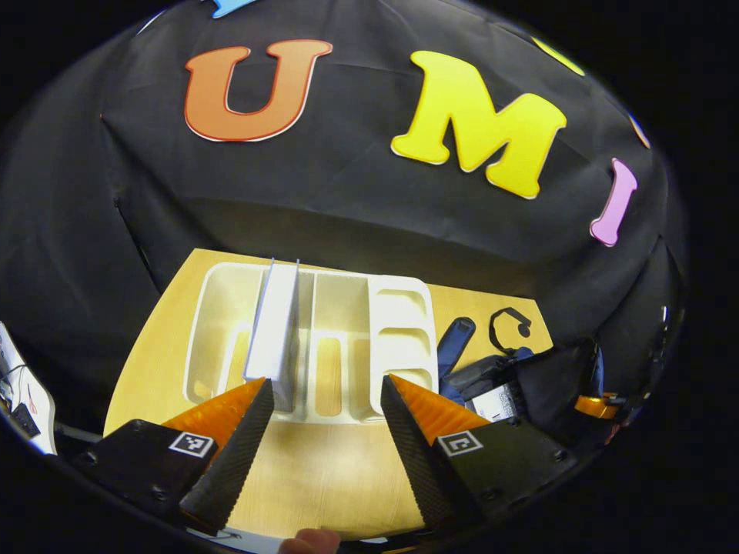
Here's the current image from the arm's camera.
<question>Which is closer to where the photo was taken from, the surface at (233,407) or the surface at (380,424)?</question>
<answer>surface at (233,407)</answer>
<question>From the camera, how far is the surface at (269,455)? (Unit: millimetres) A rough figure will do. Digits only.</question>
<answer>251</answer>
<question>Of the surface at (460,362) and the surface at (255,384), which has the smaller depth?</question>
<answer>surface at (255,384)</answer>
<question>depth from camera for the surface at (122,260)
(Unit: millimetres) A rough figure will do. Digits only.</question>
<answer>425</answer>
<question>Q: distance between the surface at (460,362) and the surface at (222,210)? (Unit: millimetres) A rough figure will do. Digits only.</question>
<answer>652</answer>
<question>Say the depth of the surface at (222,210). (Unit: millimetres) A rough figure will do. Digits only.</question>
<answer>452</answer>
